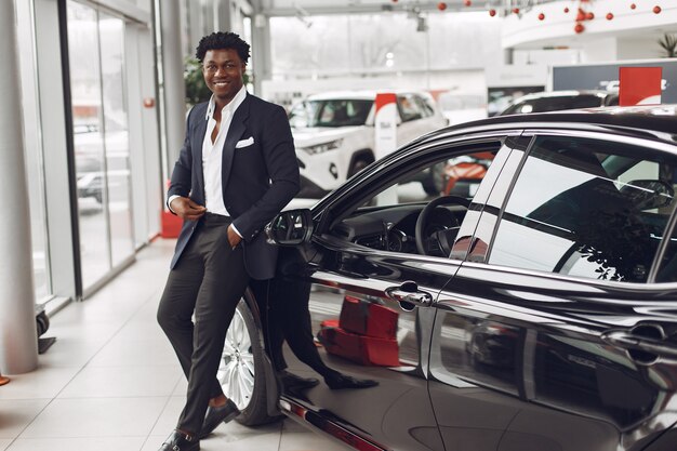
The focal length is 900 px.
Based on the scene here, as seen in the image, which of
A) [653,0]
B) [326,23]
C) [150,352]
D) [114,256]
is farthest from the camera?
[326,23]

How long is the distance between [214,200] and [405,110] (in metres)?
10.5

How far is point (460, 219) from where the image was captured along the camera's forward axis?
3.64 meters

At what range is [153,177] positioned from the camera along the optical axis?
1070 cm

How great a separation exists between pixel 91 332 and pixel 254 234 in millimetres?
3086

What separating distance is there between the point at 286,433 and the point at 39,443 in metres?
1.10

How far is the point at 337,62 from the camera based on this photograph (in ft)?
84.4

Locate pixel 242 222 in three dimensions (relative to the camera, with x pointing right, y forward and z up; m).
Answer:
(-0.36, 3.36, 0.01)

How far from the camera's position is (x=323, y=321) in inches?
127

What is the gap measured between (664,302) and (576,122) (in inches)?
24.8

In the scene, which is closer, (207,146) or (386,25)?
(207,146)

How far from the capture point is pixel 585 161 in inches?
95.6

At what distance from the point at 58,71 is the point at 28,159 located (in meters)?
0.76

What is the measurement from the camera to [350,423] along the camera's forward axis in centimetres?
313

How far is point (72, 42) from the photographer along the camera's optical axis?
7492 mm

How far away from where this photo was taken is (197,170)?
3.54 meters

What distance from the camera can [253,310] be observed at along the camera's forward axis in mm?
3621

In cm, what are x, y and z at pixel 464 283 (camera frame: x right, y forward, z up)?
(36, 258, -17)

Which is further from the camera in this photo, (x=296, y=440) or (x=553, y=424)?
(x=296, y=440)

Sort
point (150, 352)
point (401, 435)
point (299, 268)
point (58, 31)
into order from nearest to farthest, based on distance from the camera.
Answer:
point (401, 435) < point (299, 268) < point (150, 352) < point (58, 31)

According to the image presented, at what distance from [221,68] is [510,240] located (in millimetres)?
1473

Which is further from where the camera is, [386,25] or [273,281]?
[386,25]

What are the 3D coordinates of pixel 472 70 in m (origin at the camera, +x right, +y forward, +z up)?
(3.80, 25.62, 4.40)
